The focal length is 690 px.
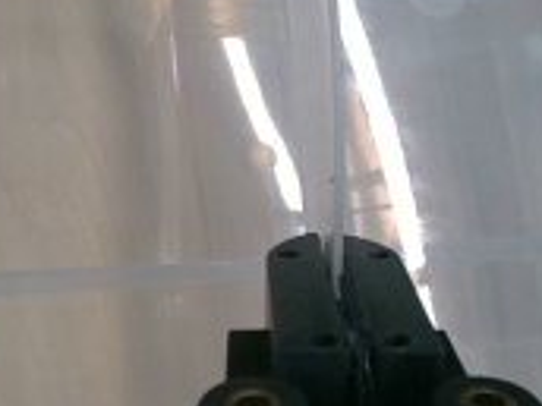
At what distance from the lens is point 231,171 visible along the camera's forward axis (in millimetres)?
310

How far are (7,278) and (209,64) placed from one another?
0.429 feet

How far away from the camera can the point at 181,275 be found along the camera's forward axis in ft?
0.956

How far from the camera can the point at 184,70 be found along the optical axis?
31.5cm

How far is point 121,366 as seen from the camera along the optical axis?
0.275m

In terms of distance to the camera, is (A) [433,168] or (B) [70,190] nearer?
(B) [70,190]

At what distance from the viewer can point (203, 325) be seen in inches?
11.37

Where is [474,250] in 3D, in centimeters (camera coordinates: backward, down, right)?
(-33.5, 2.4, 9.9)

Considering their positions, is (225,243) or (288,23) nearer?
(225,243)

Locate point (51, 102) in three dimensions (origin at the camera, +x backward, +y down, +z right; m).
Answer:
(-0.293, -0.042, -0.093)

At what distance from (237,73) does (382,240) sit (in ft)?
0.338

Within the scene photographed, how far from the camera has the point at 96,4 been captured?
12.20 inches

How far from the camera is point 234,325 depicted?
0.293m

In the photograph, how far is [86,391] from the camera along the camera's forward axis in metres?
0.268

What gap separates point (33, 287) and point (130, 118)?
84 millimetres

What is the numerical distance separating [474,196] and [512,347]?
0.251ft

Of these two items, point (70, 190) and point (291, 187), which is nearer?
point (70, 190)

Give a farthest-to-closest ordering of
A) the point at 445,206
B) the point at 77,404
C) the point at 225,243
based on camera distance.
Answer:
the point at 445,206 → the point at 225,243 → the point at 77,404

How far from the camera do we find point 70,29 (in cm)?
30.4

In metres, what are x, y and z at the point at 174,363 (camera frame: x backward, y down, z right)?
(-0.282, 0.067, -0.040)

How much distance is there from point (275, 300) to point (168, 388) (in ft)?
0.671

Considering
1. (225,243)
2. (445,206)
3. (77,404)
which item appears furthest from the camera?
(445,206)

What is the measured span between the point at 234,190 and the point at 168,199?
3.0cm
